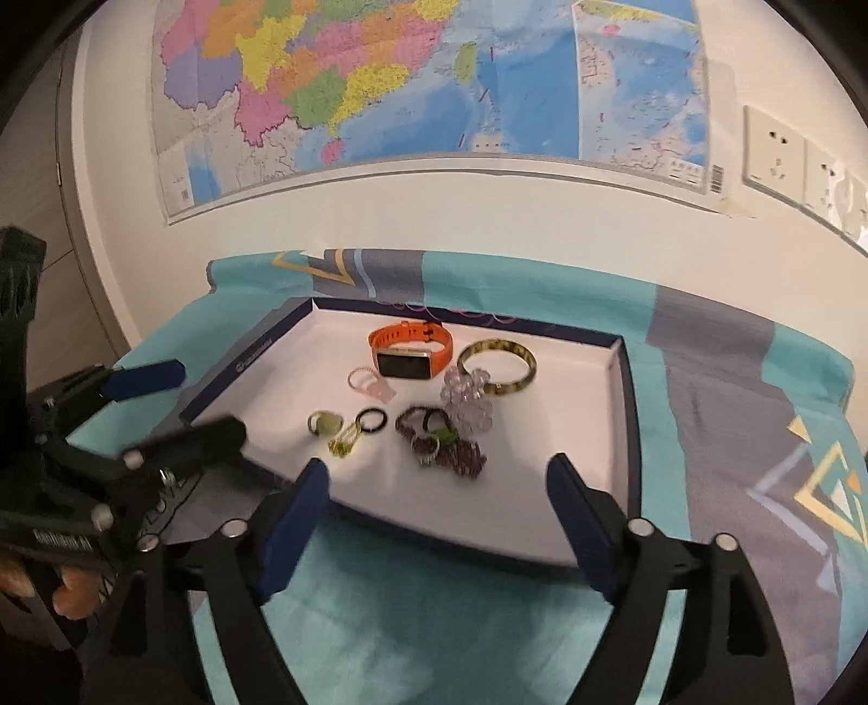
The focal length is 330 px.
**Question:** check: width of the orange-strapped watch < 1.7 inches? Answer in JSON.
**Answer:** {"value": false}

